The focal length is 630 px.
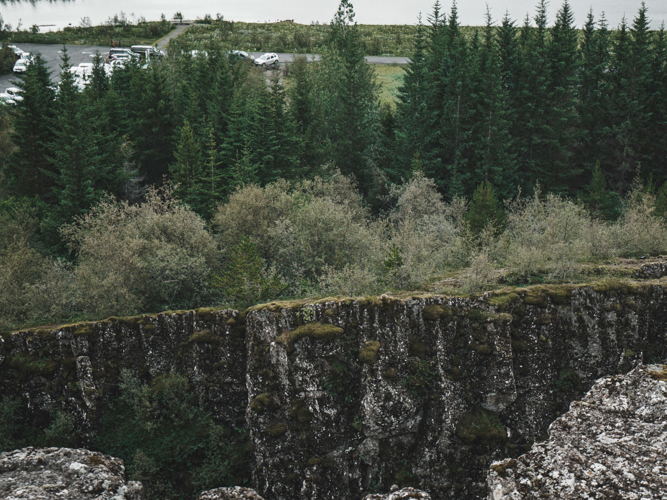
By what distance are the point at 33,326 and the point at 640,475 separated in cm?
2519

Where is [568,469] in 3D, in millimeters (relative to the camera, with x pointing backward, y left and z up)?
(-15811, -6048, -5636)

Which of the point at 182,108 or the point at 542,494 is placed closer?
the point at 542,494

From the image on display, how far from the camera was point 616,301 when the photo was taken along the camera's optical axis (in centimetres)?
2476

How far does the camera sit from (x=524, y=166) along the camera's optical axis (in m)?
61.5

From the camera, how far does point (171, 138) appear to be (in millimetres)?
60696

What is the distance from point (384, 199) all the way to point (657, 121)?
100 ft

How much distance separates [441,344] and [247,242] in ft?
41.3

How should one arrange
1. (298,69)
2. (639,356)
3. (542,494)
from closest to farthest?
(542,494)
(639,356)
(298,69)

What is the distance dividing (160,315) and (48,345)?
14.9ft

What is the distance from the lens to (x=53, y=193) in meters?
55.7

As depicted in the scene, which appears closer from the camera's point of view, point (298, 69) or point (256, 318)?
point (256, 318)

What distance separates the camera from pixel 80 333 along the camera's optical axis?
27.8 m

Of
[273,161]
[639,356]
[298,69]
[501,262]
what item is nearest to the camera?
[639,356]

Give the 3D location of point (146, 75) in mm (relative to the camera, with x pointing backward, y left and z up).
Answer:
(-62306, 17731, 16699)

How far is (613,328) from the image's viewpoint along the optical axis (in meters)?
24.7

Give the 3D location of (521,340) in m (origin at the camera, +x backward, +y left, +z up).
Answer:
(-25.10, -7.62, -3.68)

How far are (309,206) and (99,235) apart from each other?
1304cm

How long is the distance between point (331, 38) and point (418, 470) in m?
64.6

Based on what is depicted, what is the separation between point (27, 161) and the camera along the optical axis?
54946 millimetres

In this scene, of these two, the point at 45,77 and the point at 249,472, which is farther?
the point at 45,77

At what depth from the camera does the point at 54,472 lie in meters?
20.1

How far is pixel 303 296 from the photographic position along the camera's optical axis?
3440 centimetres
